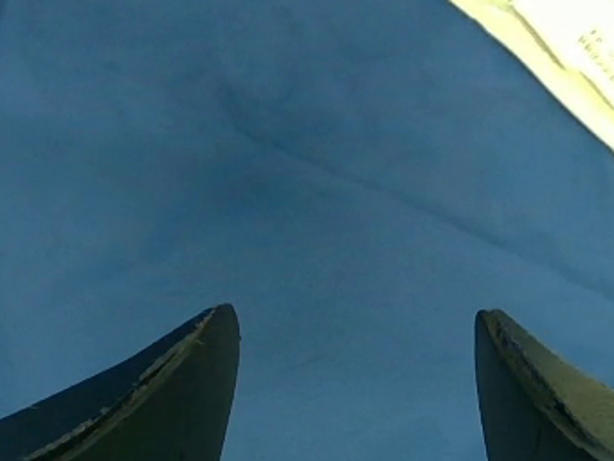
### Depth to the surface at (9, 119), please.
Depth: 0.229 m.

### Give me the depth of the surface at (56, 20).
Around 0.220 m.

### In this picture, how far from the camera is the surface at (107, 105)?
0.229 m from the camera.

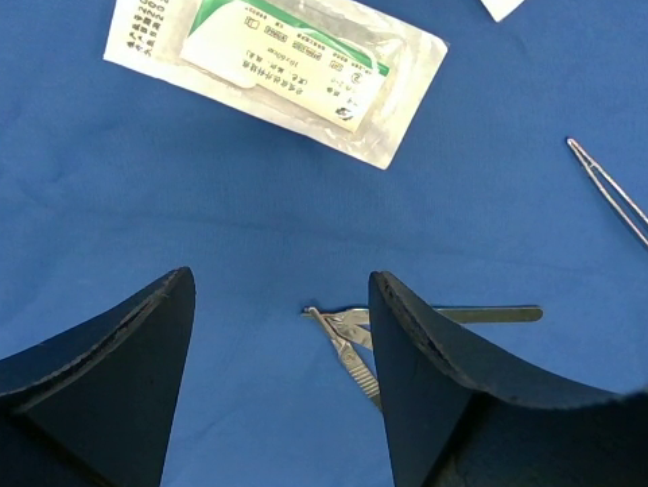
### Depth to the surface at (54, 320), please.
Depth: 0.259 m.

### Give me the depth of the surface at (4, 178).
Around 0.228 m.

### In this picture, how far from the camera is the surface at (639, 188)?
0.257 m from the camera.

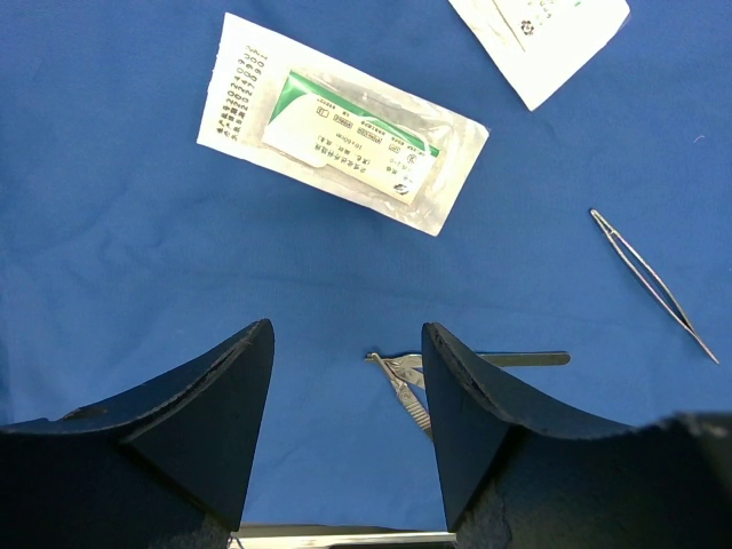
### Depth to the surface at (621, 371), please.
Depth: 0.279 m.

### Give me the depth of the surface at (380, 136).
Around 0.216 m.

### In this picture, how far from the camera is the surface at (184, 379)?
0.093 m from the camera.

